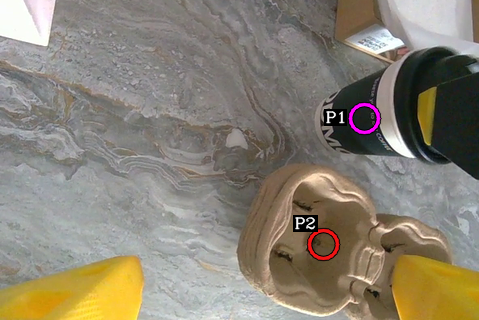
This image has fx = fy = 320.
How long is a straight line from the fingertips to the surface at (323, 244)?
0.199 m
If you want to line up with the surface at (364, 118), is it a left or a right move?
Right
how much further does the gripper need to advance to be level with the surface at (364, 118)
0.175 m
